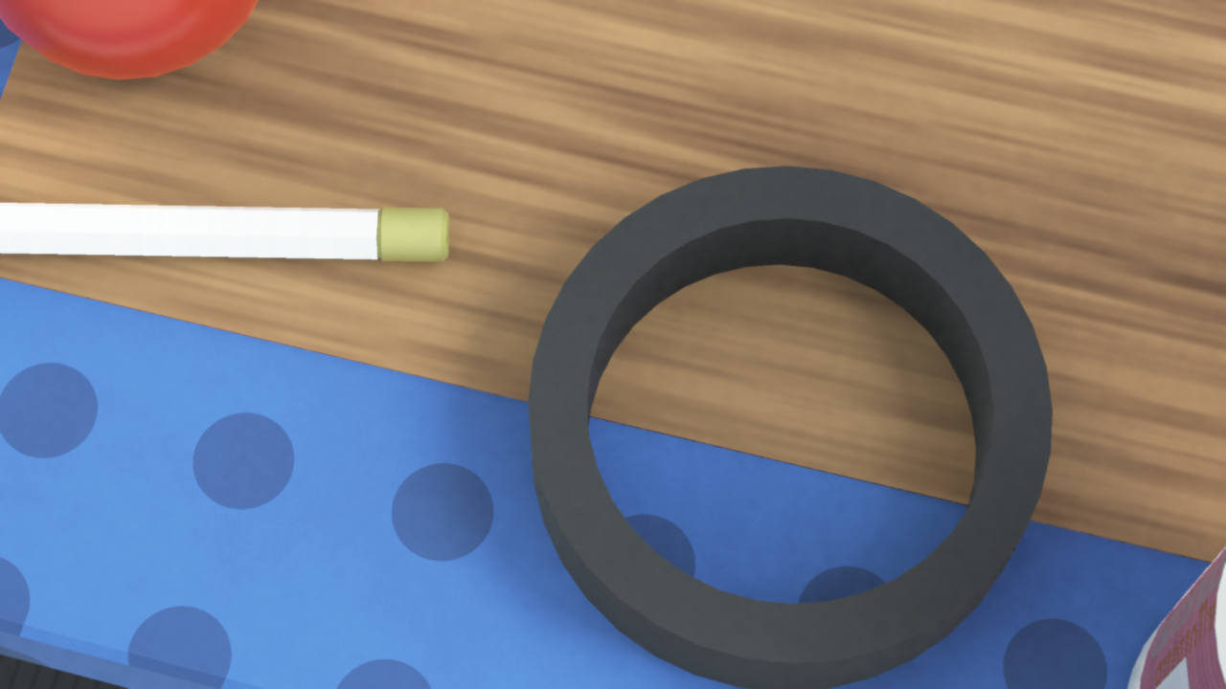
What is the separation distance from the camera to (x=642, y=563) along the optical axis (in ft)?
1.56

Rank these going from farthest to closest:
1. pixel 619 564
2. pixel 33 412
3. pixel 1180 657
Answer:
1. pixel 33 412
2. pixel 619 564
3. pixel 1180 657

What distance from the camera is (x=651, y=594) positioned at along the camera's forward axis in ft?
1.55

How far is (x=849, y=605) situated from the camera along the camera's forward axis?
472 mm

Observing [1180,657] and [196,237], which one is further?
[196,237]

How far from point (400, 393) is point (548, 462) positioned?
0.04m

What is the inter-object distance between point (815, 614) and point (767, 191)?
0.08 m

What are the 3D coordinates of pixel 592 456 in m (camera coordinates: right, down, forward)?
(-0.004, 0.021, 0.482)

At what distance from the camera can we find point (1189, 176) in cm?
52.8

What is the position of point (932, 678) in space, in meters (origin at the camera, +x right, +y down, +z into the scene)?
(0.061, 0.064, 0.493)

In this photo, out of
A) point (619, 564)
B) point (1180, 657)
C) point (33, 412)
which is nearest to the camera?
point (1180, 657)

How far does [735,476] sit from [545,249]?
6.0 centimetres

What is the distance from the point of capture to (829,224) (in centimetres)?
49.8

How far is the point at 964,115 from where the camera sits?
533 millimetres

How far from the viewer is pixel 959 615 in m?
0.48

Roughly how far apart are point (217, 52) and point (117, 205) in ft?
0.14

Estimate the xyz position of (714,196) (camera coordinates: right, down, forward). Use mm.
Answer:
(19, -28, 500)

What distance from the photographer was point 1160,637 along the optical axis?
468mm

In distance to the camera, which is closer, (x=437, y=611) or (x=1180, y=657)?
(x=1180, y=657)

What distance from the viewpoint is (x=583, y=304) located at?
1.614ft

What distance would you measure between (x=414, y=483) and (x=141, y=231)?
7.4 cm

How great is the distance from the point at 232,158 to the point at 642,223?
9.0cm
